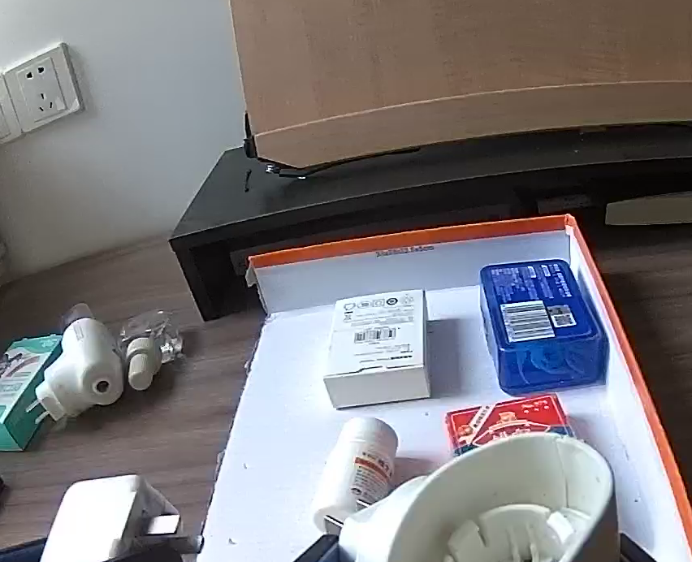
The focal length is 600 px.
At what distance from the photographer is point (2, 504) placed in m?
0.362

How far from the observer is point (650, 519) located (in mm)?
233

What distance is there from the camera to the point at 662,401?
29.8 centimetres

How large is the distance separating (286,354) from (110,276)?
30.2 cm

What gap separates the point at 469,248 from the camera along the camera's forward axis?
415 millimetres

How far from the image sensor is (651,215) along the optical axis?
0.441 meters

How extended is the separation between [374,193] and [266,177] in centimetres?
12.1

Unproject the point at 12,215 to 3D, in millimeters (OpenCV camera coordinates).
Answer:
(-423, -101, 683)

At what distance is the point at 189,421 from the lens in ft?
1.257

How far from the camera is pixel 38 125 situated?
625mm

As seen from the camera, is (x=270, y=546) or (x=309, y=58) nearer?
(x=270, y=546)

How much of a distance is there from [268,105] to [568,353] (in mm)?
307

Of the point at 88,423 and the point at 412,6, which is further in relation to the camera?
the point at 412,6

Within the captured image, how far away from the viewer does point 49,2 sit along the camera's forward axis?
55.9 cm

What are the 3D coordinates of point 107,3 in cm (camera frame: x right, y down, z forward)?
(-26.1, -30.1, 56.3)

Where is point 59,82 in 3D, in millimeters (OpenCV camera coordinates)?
(-323, -231, 599)

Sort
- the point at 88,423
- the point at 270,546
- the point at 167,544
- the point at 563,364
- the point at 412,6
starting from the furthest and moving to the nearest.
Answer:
the point at 412,6 > the point at 88,423 > the point at 563,364 > the point at 270,546 > the point at 167,544

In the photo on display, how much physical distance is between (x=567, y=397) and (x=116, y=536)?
24.8cm

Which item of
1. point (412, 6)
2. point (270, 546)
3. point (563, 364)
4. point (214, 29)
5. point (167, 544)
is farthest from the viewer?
point (214, 29)

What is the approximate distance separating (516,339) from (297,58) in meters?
0.290

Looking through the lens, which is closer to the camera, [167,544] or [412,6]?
[167,544]

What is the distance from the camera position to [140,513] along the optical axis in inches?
6.90

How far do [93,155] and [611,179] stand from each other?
1.765ft
